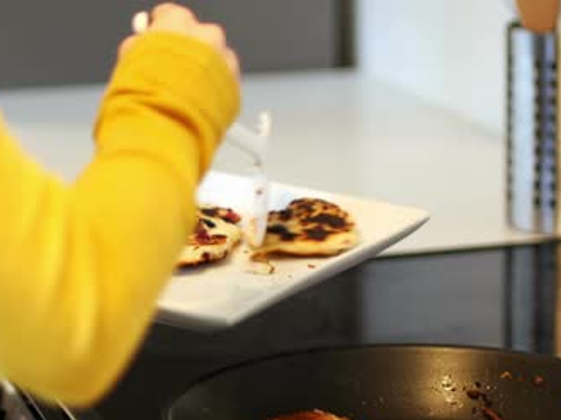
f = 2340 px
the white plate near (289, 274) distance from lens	173 cm
